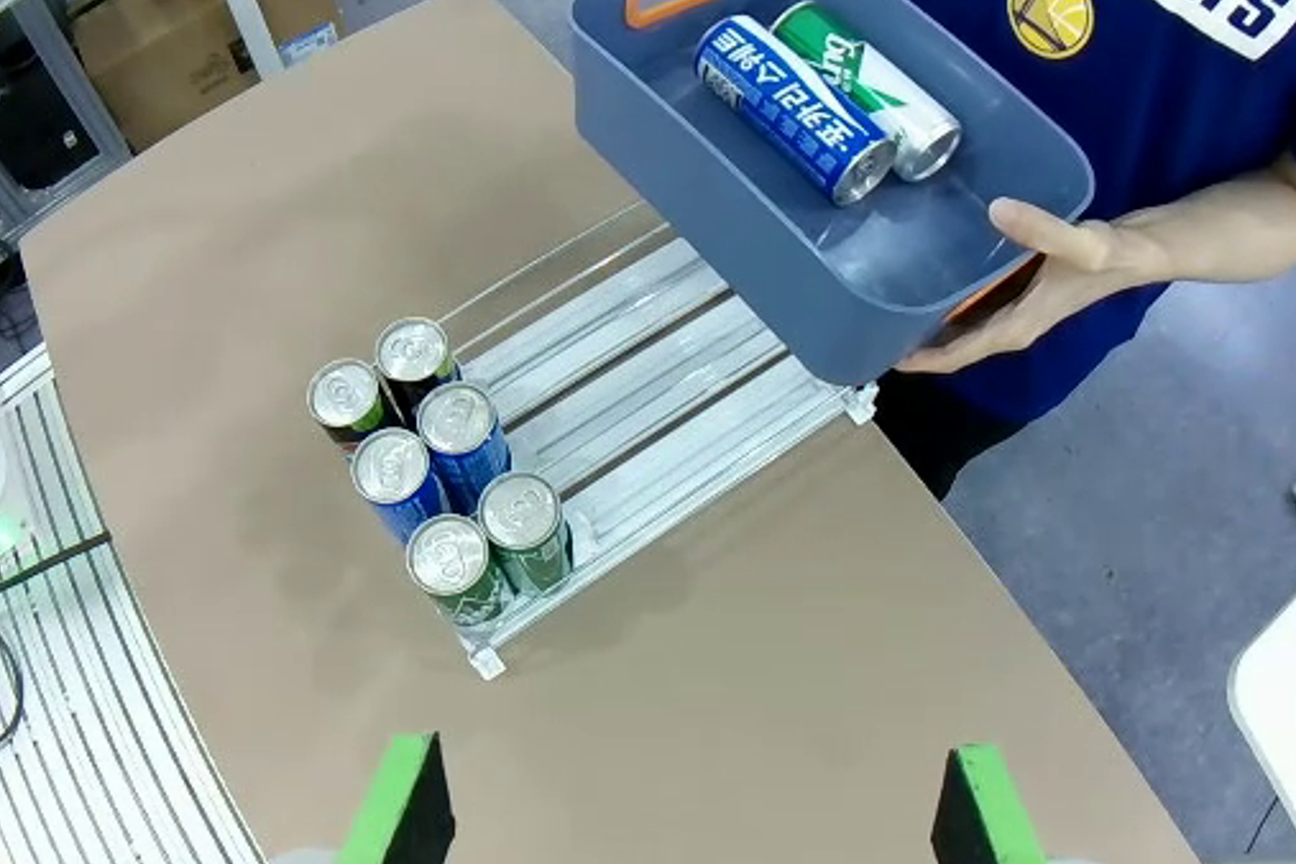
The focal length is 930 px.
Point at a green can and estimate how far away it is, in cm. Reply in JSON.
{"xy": [522, 522], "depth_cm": 56.6}
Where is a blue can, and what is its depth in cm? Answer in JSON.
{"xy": [461, 430], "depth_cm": 58.3}
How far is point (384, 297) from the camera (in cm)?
77.7
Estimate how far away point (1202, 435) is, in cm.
176.3
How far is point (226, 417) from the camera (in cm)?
73.3
